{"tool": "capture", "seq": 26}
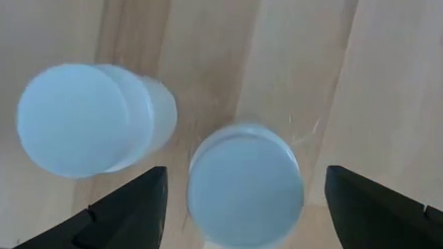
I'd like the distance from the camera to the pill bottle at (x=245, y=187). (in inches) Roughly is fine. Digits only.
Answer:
4
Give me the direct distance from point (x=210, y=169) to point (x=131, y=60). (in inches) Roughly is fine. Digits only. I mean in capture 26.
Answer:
4
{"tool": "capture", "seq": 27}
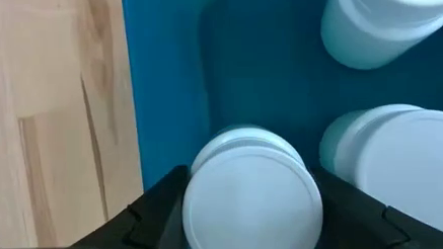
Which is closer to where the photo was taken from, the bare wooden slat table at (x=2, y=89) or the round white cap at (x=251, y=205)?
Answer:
round white cap
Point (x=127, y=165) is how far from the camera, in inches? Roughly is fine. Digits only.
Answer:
7
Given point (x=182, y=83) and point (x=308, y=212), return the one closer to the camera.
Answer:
point (x=308, y=212)
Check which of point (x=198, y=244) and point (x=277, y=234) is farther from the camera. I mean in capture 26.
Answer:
point (x=198, y=244)
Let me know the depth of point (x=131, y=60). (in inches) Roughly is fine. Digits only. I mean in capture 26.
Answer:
7
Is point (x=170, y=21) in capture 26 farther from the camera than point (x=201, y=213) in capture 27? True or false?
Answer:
True
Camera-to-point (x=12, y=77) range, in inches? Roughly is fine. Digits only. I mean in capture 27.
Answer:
8
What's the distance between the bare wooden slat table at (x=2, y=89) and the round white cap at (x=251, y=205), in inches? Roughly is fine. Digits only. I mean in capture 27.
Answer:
7
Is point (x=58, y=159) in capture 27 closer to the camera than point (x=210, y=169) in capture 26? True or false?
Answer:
False
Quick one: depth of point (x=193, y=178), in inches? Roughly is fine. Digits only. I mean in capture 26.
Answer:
4
